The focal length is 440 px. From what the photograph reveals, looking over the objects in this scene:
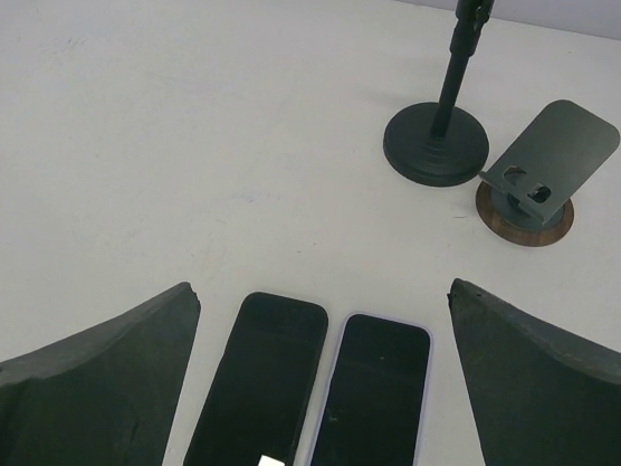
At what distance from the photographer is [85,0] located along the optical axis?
26.01 inches

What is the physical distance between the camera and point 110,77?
1.835 feet

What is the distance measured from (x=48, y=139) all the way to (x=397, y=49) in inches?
17.19

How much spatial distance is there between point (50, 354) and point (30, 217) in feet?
1.39

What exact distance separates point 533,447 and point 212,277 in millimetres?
338

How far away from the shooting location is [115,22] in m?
0.63

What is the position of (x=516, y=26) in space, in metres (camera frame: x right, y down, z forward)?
(0.284, -0.285, 0.589)

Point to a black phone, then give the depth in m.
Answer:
(257, 391), 0.334 m

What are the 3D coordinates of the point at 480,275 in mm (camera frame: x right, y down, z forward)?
(154, 38, 386)

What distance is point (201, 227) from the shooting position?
428mm

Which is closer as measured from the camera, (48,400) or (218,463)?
(48,400)

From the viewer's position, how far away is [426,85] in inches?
20.82

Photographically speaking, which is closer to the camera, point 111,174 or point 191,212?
point 191,212

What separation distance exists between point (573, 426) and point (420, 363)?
0.899 feet

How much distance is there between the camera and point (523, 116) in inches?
19.44

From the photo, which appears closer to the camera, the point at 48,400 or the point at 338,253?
the point at 48,400

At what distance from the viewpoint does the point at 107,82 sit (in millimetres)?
554

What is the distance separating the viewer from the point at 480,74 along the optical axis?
1.761ft

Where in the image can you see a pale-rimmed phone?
(369, 406)
